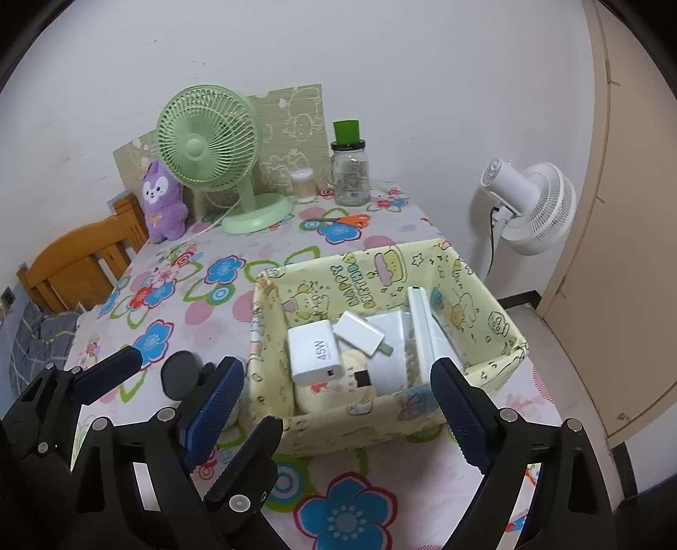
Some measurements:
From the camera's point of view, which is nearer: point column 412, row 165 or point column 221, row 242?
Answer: Point column 221, row 242
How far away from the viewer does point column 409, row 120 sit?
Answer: About 54.8 cm
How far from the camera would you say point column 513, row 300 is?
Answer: About 113.2 cm
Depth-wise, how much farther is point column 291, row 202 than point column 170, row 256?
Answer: About 8.5 cm
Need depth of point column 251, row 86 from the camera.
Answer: About 44.6 cm
